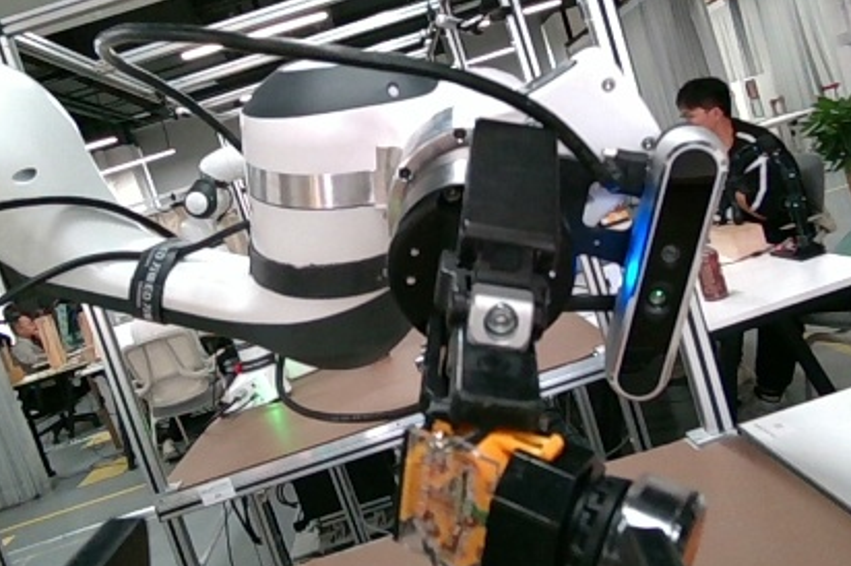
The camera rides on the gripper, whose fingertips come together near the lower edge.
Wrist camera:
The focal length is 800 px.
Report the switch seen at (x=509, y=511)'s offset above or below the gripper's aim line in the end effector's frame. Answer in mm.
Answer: down by 24
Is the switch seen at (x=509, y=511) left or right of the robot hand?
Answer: right
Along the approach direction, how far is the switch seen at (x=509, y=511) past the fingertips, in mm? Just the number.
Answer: 65
